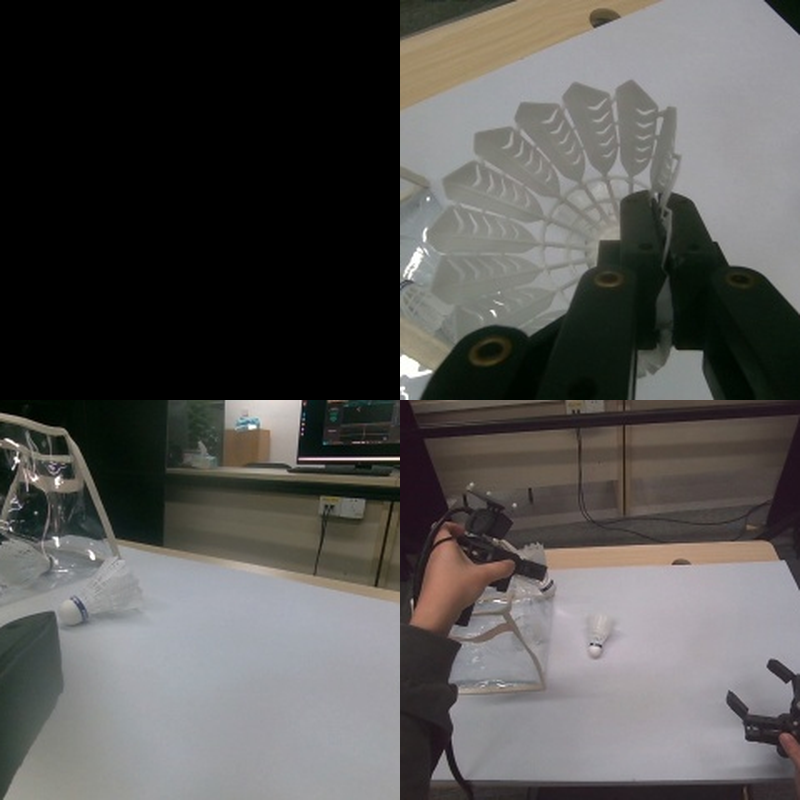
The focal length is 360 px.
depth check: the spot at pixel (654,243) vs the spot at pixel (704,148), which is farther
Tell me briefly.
The spot at pixel (704,148) lies farther out.
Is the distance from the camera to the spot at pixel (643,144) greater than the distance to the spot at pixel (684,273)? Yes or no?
Yes.
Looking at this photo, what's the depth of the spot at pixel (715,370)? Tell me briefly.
Estimated at 7.1 cm.
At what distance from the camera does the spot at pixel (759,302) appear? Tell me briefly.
Estimated at 6.3 cm.
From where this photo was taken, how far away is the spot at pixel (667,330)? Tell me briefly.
The spot at pixel (667,330) sits about 8.1 cm away.
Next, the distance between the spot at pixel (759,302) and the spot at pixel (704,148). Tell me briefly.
Somewhere around 38.8 cm.
